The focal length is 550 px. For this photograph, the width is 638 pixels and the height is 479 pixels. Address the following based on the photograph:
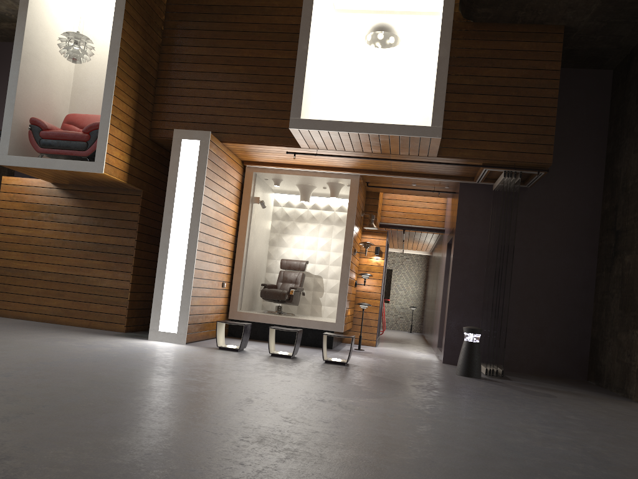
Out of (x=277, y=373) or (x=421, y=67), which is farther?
(x=421, y=67)

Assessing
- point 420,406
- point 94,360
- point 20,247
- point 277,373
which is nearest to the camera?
point 420,406

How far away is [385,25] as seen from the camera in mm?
7727

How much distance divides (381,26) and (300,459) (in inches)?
257

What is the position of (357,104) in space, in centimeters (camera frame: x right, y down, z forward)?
(63, -265, 899)

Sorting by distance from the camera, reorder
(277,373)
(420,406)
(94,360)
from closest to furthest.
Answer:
(420,406) < (94,360) < (277,373)

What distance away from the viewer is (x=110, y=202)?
8674mm

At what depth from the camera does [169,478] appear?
2.54 metres

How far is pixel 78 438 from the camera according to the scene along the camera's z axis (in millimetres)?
2980

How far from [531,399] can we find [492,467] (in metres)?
3.21

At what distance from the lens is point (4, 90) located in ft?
34.6

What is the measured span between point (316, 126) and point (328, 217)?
3918 millimetres

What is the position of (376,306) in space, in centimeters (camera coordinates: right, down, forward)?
(113, 78, 1096)

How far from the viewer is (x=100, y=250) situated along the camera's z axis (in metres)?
8.65

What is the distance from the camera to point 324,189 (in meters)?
10.6

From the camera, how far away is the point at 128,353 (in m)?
6.33

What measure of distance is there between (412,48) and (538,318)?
15.8 ft

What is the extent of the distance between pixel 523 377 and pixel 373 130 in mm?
4376

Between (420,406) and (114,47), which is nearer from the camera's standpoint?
(420,406)

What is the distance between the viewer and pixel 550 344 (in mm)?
8902

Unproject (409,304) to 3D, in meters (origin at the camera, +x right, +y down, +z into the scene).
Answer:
(3.03, 1.26, 18.56)

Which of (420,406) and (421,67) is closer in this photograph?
(420,406)

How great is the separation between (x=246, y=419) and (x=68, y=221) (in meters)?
6.31
